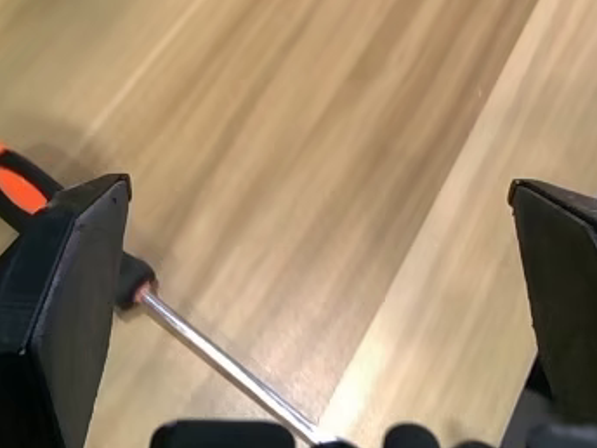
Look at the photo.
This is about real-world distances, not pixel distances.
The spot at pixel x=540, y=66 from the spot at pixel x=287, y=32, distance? 10.9 cm
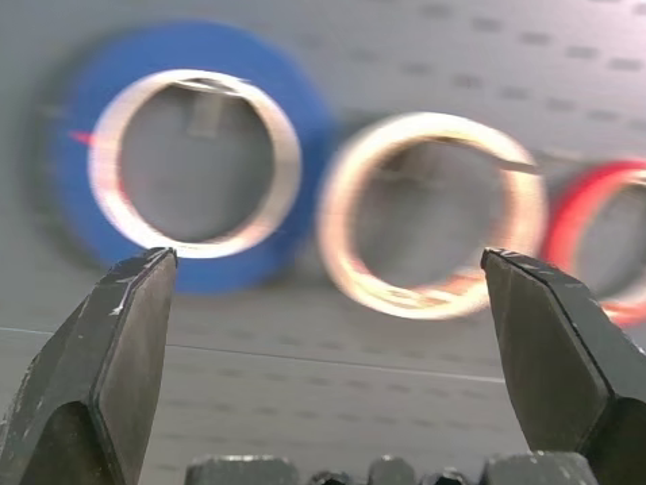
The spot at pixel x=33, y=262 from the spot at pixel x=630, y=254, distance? 29.9 cm
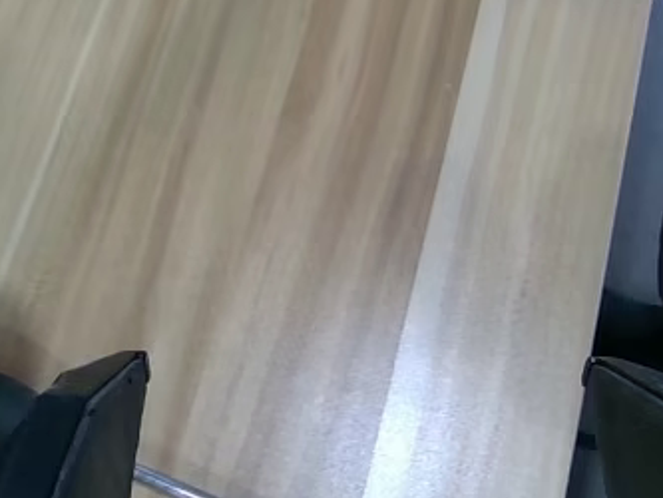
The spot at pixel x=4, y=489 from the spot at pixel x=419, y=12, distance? 22.6 cm
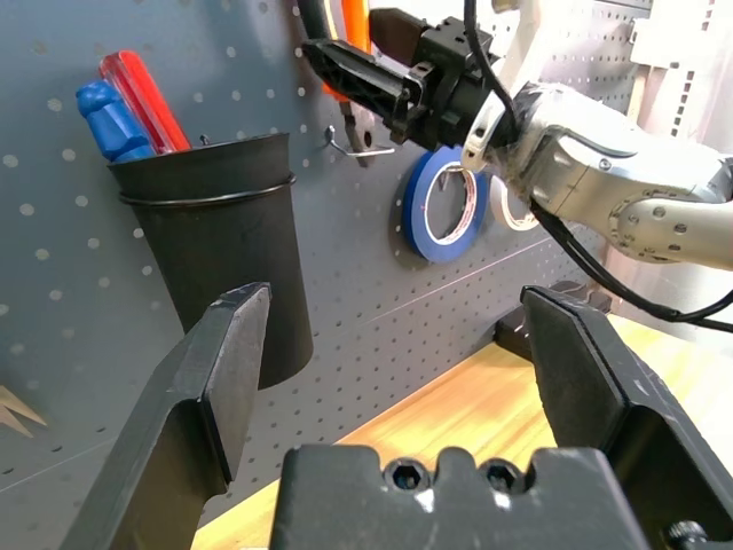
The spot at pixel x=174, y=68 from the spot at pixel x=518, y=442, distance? 43.3 cm
